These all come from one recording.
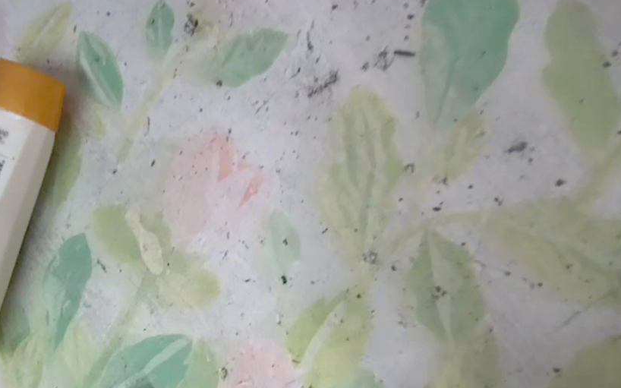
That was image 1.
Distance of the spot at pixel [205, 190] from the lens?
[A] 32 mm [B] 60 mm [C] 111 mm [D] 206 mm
D
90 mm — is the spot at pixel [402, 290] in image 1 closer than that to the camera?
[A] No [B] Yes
A
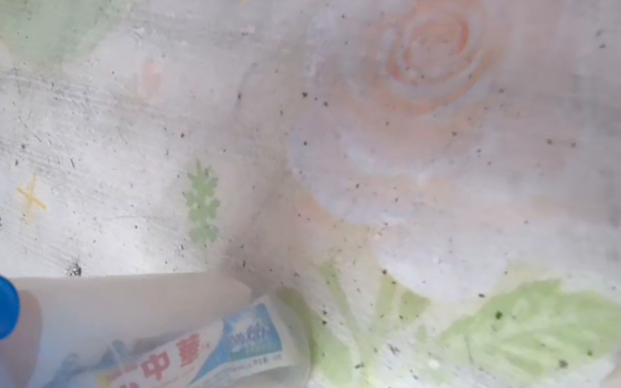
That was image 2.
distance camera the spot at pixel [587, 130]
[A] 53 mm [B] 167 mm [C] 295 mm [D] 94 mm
B
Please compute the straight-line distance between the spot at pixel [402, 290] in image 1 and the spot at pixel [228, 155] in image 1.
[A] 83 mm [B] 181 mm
A
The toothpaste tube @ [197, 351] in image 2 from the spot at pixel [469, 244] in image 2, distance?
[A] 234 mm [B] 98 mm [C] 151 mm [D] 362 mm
B
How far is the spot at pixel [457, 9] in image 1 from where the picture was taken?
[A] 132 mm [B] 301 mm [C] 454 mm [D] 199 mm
D
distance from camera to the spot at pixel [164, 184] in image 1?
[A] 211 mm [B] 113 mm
A
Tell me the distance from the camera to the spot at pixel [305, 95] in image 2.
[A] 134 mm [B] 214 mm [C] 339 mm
B
